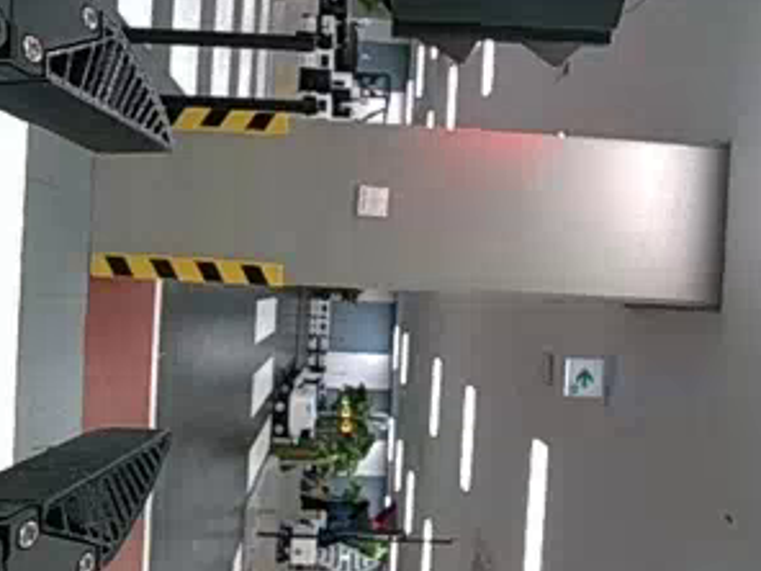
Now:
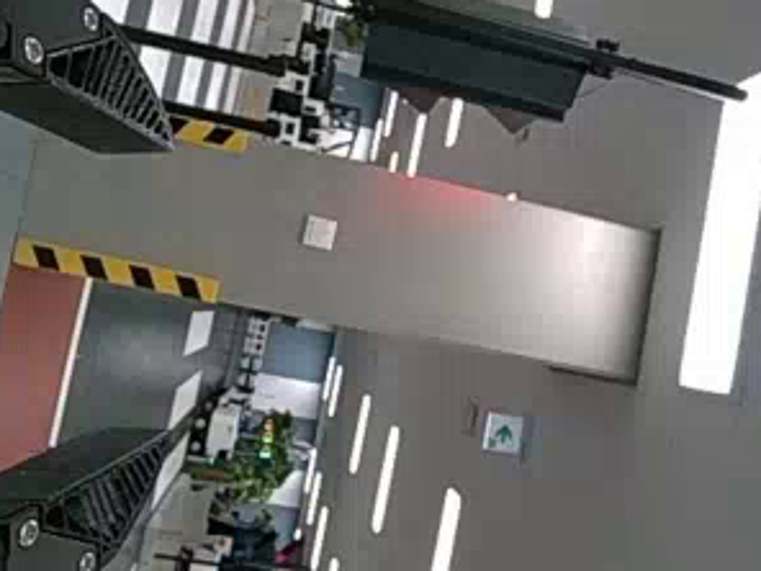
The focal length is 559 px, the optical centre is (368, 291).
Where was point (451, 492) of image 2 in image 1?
[536, 443]
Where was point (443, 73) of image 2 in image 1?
[478, 15]
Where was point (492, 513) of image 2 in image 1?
[581, 458]
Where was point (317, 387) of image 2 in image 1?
[386, 357]
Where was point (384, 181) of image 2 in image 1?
[428, 139]
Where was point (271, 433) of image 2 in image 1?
[348, 408]
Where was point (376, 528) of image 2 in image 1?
[465, 486]
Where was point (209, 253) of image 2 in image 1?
[266, 237]
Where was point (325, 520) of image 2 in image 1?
[413, 485]
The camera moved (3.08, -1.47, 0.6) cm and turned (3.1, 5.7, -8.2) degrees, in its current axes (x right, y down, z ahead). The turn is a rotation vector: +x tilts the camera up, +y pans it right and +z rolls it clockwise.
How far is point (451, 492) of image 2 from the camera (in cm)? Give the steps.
In image 1: (536, 443)
Lens distortion: small
Without the rotation = (536, 443) rotated by (-3.1, -5.7, 8.2) degrees = (454, 491)
Shift in x = 454 - 451 = 3 px, too small to triangulate
Depth: about 440.6 cm
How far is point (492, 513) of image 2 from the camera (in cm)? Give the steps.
In image 1: (581, 458)
Lens distortion: small
Without the rotation = (581, 458) rotated by (-3.1, -5.7, 8.2) degrees = (496, 510)
Shift in x = 496 - 492 = 4 px, too small to triangulate
Depth: about 366.0 cm
